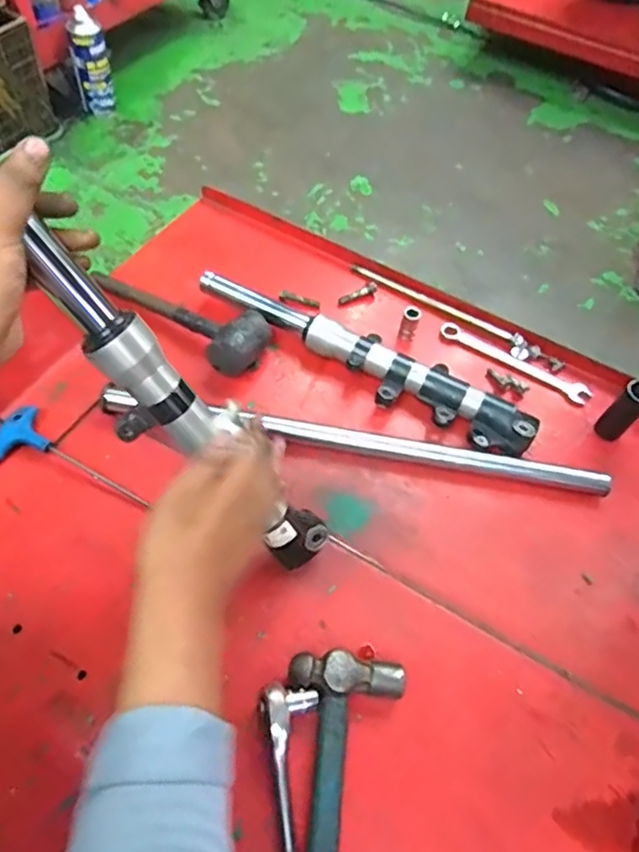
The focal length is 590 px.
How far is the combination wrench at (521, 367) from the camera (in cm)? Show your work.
Edge pixels: (442, 325), (589, 399)
Physical span across the view ≈ 20.6 cm
Span in the image = √((589 - 442)² + (399 - 325)²) = 165 px
Depth = focal length × physical span / span in the image = 590 × 20.6 / 165 = 73.7 cm
